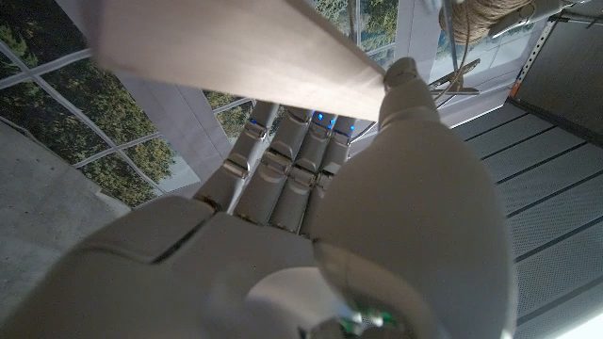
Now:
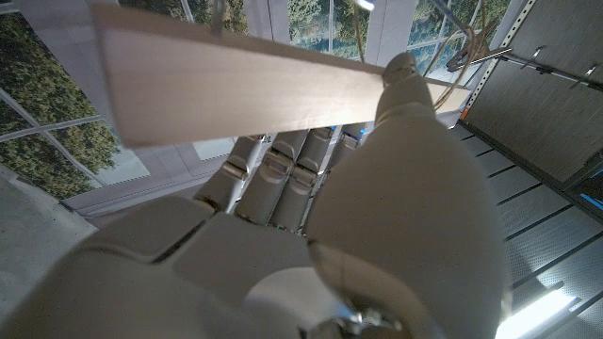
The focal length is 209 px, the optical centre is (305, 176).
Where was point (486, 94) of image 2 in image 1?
[542, 64]
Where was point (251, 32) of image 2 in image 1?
hidden
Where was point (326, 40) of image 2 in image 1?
[354, 34]
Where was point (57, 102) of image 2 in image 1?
[127, 124]
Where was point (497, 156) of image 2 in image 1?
[559, 134]
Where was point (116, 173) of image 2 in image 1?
[173, 182]
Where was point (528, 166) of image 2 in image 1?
[601, 141]
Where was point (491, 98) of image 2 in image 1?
[549, 67]
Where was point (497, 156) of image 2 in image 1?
[561, 134]
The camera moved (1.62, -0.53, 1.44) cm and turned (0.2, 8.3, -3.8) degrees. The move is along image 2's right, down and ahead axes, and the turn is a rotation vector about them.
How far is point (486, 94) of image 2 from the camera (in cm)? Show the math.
In image 1: (542, 64)
Lens distortion: small, but non-square pixels can throw off triangulation
Depth: about 178.5 cm
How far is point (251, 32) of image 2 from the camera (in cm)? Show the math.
In image 1: hidden, so can't triangulate
Depth: about 50.5 cm
